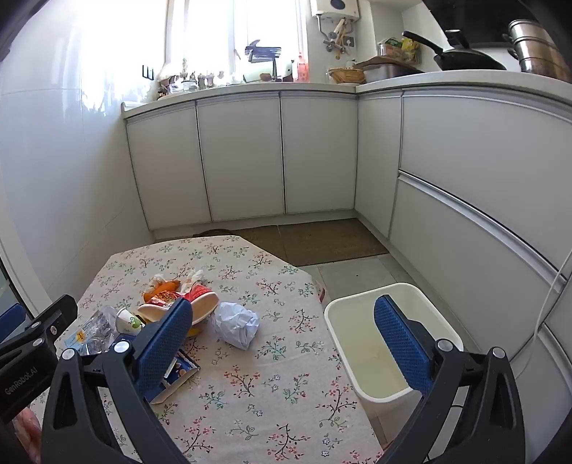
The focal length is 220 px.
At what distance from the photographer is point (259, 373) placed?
28.5cm

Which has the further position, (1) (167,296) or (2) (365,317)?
(2) (365,317)

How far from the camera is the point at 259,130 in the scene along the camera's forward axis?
99.7 centimetres

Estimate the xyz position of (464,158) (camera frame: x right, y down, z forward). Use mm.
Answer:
(489, -204, 442)

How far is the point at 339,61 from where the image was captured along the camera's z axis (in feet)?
4.25

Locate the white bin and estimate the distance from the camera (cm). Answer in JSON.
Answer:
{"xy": [366, 352], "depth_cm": 50.0}

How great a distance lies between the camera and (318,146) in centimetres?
107.5

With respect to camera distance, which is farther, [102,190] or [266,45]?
[266,45]

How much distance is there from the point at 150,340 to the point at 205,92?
43.39 inches

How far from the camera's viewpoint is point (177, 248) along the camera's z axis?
585mm

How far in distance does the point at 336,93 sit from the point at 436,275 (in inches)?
37.12

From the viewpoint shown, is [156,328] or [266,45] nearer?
[156,328]

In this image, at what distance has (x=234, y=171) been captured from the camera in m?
1.07

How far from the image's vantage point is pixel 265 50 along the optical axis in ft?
3.48

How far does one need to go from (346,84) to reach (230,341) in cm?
123.2

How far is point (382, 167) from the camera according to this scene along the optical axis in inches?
35.38

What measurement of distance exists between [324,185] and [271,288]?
0.85 metres

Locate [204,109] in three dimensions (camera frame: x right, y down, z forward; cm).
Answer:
(-38.5, -58.6, 90.2)
